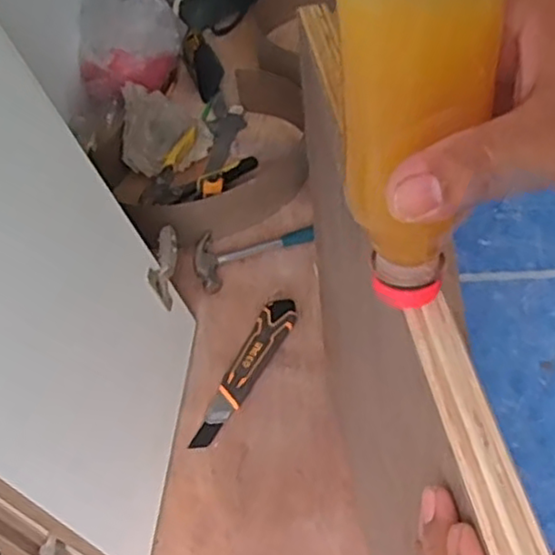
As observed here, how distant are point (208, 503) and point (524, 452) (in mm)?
926

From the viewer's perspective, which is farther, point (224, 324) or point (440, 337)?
point (224, 324)

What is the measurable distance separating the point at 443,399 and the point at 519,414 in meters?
1.294

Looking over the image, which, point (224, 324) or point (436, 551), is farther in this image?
point (224, 324)

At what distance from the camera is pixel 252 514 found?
0.708m

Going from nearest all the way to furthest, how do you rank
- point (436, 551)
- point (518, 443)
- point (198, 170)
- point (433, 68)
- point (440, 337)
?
point (433, 68)
point (436, 551)
point (440, 337)
point (198, 170)
point (518, 443)

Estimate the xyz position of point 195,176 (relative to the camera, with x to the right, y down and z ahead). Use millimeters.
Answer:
(-129, -158, 1088)

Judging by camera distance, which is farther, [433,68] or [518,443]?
[518,443]

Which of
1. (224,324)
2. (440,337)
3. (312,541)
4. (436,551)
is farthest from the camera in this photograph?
(224,324)

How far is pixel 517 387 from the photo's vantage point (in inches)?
58.49

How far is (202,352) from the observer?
2.811ft

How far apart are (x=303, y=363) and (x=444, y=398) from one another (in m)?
0.577

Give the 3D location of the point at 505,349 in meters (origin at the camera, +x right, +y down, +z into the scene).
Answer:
(0.537, 0.169, 1.572)

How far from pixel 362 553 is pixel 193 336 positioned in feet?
1.129

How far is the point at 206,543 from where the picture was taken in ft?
2.254

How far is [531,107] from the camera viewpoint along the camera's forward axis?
0.221 metres

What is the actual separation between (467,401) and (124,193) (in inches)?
35.64

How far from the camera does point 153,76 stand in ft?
3.966

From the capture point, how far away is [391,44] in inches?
8.15

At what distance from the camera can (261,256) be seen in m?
0.962

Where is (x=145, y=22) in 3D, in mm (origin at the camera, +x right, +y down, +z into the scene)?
(-218, -421, 1163)

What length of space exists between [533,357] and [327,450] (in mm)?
981

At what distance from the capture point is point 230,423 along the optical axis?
0.785 metres
